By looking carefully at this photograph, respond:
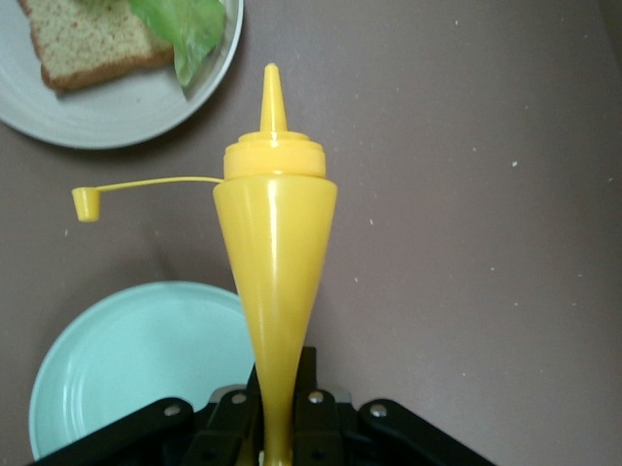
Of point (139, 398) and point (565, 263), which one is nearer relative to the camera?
point (139, 398)

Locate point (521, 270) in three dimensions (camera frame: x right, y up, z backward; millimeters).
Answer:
(171, -29, -308)

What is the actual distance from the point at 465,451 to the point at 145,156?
27.0 centimetres

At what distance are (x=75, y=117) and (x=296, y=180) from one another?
218 millimetres

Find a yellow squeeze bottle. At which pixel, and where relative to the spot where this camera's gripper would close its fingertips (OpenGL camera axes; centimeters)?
(277, 252), offset (-0.1, 5.4, 4.0)

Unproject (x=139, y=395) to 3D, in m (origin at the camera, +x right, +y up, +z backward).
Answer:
(-0.132, -0.122, -0.282)

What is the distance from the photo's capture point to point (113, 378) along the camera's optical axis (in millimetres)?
279

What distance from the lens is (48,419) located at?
264 mm

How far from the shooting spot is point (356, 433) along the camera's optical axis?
10.7cm

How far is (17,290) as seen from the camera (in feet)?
0.901

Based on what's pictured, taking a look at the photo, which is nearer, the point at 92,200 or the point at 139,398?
the point at 92,200

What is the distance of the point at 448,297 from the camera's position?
0.304 m

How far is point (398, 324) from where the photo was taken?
302 millimetres

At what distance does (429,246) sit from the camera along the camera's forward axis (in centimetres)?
30.0

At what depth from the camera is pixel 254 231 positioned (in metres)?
0.124

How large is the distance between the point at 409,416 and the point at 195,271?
0.702 feet

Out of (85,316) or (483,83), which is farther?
(483,83)

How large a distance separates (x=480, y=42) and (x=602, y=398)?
0.317m
